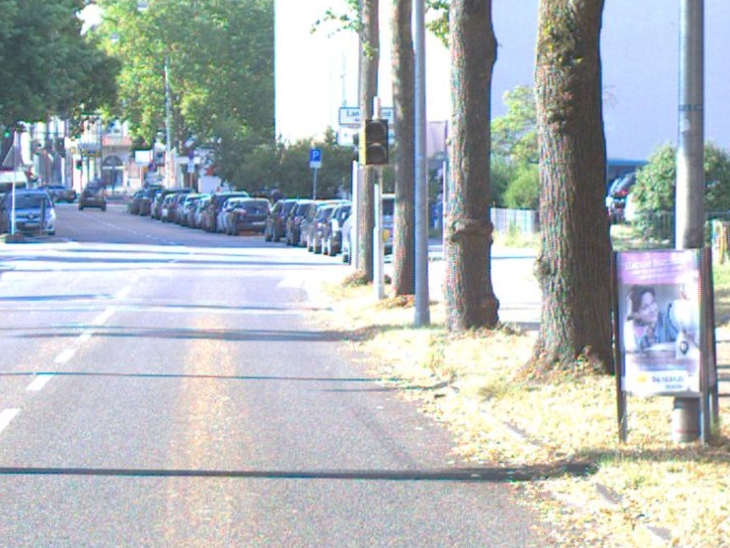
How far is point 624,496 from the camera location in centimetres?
1969

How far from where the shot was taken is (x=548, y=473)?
2203cm

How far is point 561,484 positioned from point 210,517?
3.13 m

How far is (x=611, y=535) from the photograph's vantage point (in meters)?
17.8

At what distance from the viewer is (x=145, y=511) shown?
1911 centimetres

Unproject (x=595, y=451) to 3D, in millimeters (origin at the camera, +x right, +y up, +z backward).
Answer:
(1438, -1104, -22753)

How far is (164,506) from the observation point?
19662mm

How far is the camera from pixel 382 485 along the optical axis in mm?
21096

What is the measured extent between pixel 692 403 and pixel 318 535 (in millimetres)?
5004

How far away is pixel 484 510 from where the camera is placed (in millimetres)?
19477

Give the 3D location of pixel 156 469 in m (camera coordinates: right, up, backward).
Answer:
(-1.29, -1.21, -22.52)

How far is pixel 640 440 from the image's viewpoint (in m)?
23.8

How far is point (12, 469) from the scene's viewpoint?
22419 millimetres

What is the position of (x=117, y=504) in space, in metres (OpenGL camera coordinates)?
(-1.35, -1.25, -19.75)

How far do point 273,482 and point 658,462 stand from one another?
7.77 ft
